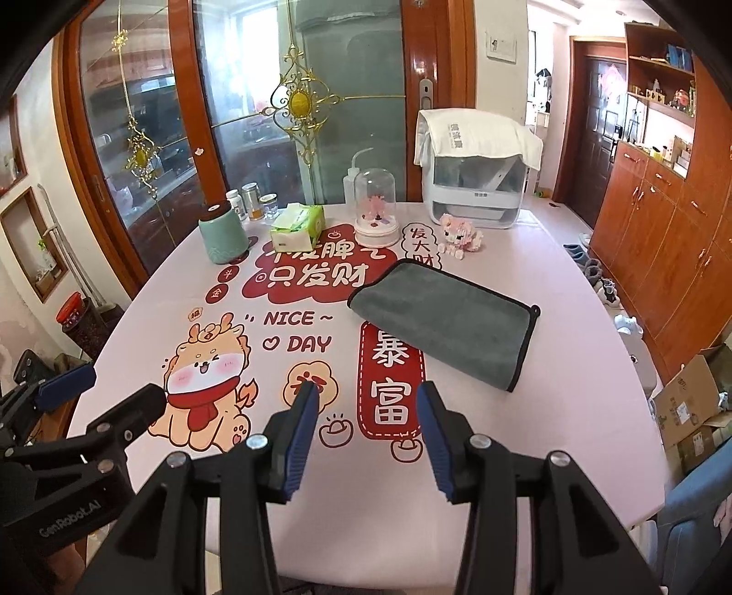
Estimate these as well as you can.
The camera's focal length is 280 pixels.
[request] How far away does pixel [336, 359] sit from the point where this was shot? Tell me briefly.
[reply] The camera sees pixel [336, 359] at a depth of 422 mm.
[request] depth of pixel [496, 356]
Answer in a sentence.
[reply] From the viewpoint of this photo, pixel [496, 356] is 375 mm away.
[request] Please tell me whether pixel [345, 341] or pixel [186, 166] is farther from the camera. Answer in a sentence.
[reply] Checking pixel [345, 341] against pixel [186, 166], the farther from the camera turns out to be pixel [186, 166].
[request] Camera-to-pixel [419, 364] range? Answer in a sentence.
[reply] The distance from the camera to pixel [419, 364] comes out to 404 mm.
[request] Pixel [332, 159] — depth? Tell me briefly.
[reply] Pixel [332, 159] lies at roughly 757 mm from the camera.
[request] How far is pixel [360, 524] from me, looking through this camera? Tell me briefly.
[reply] The range from the camera to pixel [360, 524] is 253 mm.
